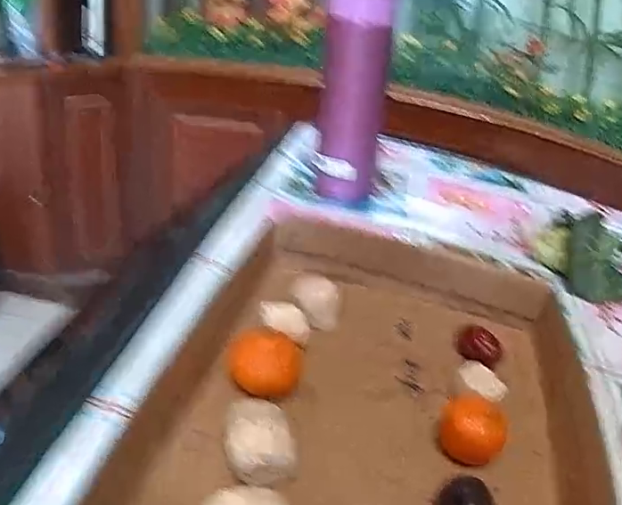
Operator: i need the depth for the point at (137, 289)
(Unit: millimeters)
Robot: Roughly 342 millimeters.
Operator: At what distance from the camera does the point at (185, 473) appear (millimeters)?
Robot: Roughly 218 millimeters.
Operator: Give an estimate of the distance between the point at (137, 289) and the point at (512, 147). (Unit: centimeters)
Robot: Roughly 118.9 centimeters.
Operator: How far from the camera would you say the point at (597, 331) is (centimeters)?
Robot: Roughly 40.0 centimeters.
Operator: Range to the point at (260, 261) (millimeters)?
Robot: Roughly 363 millimeters.
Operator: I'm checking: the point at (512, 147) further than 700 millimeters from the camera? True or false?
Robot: True.
